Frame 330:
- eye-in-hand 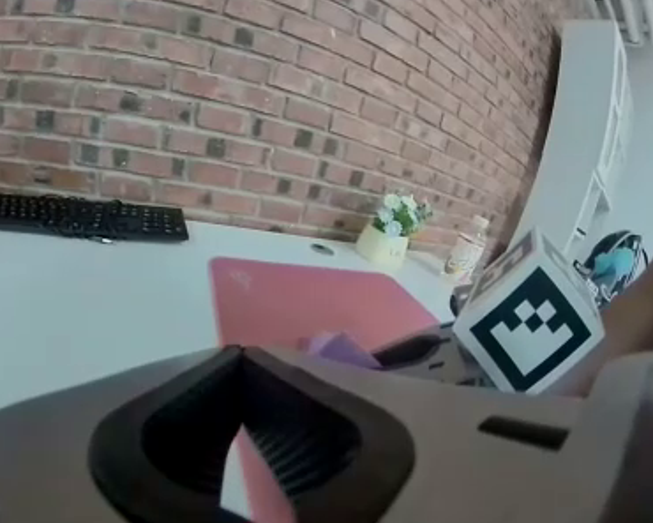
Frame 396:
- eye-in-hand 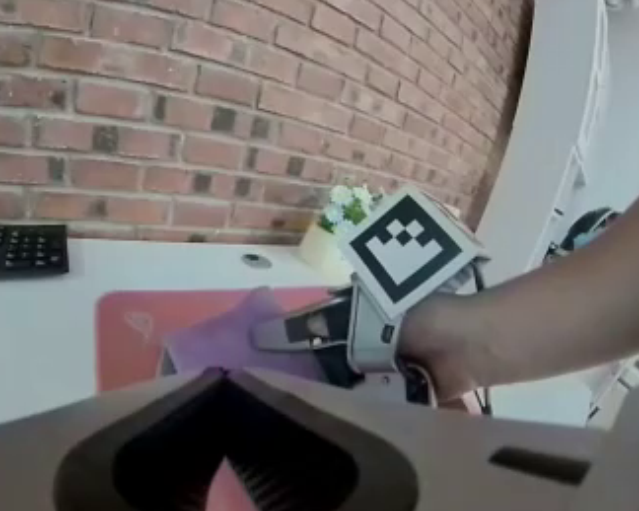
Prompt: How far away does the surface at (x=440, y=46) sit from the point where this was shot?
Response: 727 millimetres

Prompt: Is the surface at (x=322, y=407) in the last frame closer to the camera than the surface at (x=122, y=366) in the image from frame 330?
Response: Yes

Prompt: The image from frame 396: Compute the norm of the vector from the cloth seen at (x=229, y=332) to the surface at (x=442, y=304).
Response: 187 millimetres

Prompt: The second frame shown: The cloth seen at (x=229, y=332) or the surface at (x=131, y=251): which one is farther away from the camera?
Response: The surface at (x=131, y=251)

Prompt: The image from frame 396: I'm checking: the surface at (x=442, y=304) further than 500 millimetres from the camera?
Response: No

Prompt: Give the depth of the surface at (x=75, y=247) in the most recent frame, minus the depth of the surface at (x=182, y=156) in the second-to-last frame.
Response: -104 millimetres

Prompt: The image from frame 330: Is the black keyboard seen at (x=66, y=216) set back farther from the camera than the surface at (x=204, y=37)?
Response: No

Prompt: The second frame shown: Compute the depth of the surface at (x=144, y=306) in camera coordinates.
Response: 307 millimetres

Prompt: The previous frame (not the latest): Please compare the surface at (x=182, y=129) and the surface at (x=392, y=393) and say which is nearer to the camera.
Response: The surface at (x=392, y=393)

